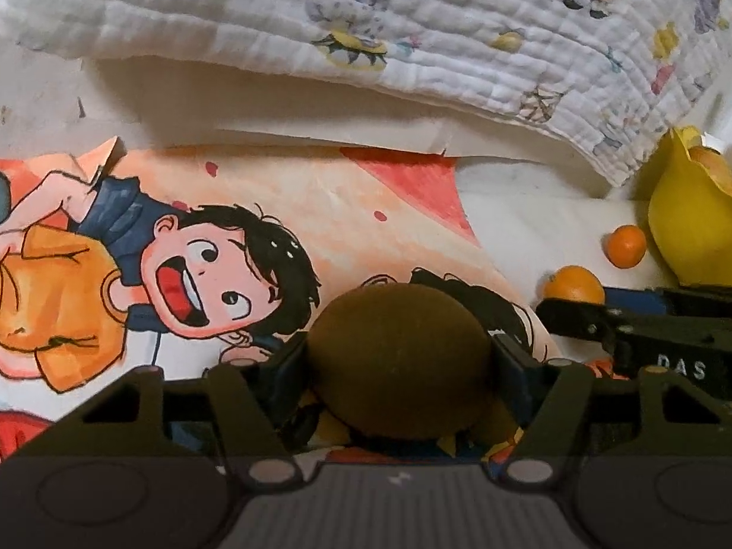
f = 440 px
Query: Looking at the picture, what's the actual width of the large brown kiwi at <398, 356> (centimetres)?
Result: Roughly 5.9 centimetres.
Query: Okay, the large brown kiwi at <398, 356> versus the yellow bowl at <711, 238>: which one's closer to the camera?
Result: The large brown kiwi.
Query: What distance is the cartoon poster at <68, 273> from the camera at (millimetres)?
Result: Roughly 143 millimetres.
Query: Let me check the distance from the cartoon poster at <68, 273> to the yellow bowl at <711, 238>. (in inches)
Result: Roughly 16.1 inches.
